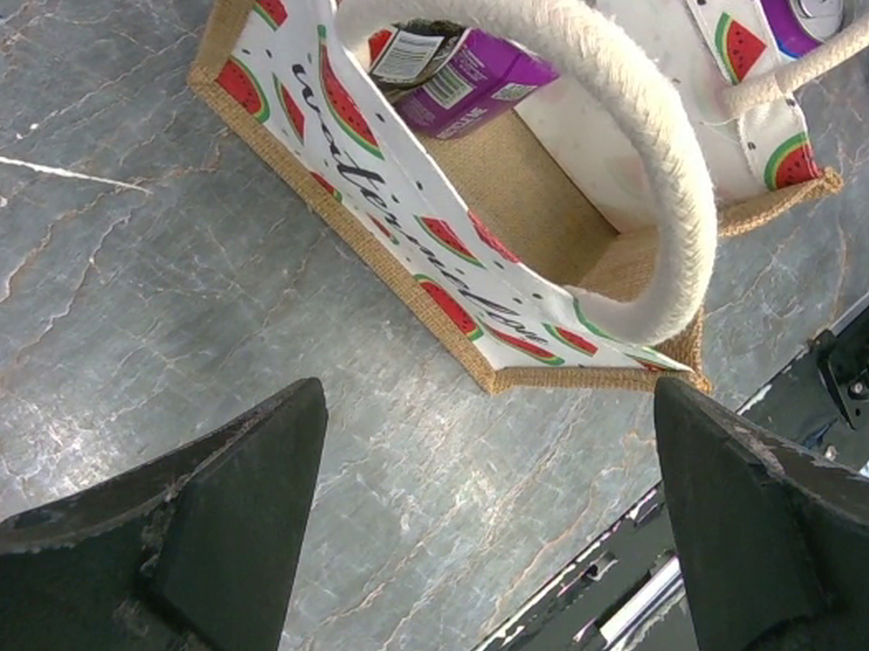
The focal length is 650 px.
- forward fingertip travel left to the purple Fanta can at [491, 73]: 16 cm
